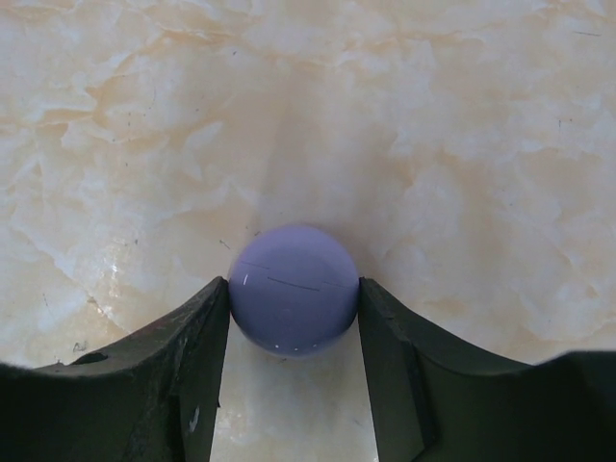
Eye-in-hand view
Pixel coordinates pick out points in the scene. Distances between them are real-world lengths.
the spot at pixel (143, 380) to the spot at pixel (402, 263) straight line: 0.109 meters
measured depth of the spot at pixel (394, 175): 0.151 meters
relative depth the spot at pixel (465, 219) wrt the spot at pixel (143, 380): 0.085 meters
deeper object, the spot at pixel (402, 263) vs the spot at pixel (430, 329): the spot at pixel (402, 263)
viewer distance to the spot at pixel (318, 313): 0.132 meters
